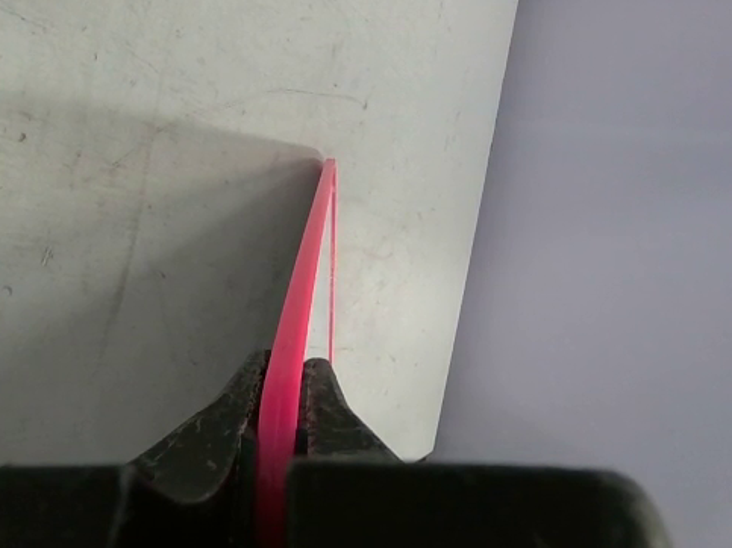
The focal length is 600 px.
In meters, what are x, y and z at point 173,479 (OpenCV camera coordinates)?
(-0.024, 0.026, 0.071)

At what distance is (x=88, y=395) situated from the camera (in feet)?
0.82

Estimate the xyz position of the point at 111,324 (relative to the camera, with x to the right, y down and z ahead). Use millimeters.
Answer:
(-113, 22, 254)

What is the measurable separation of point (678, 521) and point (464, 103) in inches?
22.44

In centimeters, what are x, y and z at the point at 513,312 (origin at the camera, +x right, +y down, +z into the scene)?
(19.9, 5.4, 83.5)

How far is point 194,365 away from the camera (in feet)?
1.03

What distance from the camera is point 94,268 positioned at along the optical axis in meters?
0.24

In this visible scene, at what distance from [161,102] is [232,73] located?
0.179ft

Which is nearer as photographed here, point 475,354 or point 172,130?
point 172,130

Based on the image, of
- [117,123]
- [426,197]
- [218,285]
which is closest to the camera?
[117,123]

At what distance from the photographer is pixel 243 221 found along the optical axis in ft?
1.09

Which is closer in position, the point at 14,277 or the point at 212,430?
the point at 212,430

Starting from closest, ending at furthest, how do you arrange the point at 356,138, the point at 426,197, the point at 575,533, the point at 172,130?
the point at 575,533, the point at 172,130, the point at 356,138, the point at 426,197

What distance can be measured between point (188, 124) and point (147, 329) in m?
0.10

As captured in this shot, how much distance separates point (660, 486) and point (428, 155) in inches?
20.37

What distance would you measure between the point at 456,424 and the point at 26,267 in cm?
72.5

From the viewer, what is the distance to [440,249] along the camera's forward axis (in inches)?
26.80

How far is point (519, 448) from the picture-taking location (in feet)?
2.71

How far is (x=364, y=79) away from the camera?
1.449 ft

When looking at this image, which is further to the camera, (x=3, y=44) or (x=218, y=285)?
(x=218, y=285)

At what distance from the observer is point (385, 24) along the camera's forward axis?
459mm

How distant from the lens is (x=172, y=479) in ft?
0.23

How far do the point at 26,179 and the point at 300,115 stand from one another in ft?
0.63
